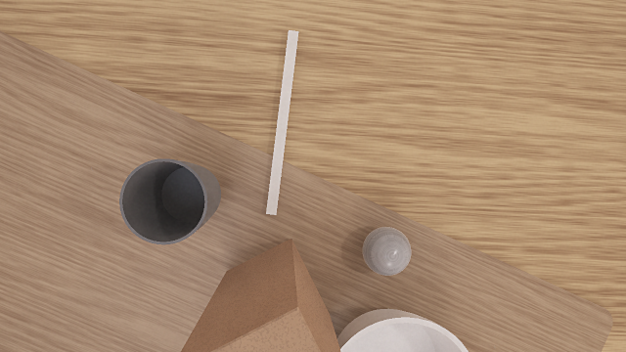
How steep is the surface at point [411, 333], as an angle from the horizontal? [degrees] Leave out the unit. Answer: 0
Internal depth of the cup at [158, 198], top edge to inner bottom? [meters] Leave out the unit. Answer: 0.075
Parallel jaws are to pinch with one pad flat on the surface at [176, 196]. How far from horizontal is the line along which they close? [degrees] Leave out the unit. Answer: 90
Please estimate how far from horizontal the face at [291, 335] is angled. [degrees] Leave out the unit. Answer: 0
